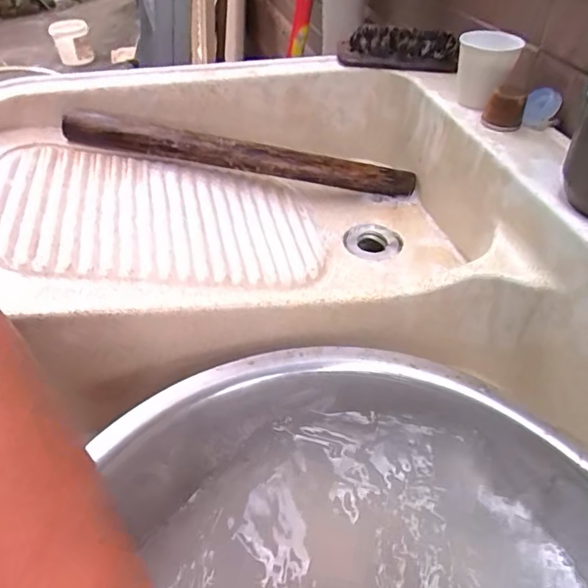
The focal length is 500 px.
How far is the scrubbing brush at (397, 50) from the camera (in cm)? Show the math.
Edges: (338, 45), (458, 53)
Physical size parallel to the image plane ~ 14.5 cm
Size in pixels = sqrt((458 - 338)**2 + (53 - 45)**2) = 120 px
Depth = focal length * physical size / size in pixels = 500 * 14.5 / 120 = 60.4 cm
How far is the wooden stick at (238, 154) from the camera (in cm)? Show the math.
Edges: (61, 124), (413, 188)
Physical size parallel to the image plane ~ 41.7 cm
Size in pixels = sqrt((413 - 61)**2 + (188 - 124)**2) = 358 px
Depth = focal length * physical size / size in pixels = 500 * 41.7 / 358 = 58.2 cm
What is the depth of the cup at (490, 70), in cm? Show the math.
Edges: (481, 30), (481, 110)
Physical size parallel to the image plane ~ 8.3 cm
Size in pixels = 110 - 30 = 80 px
Depth = focal length * physical size / size in pixels = 500 * 8.3 / 80 = 51.9 cm
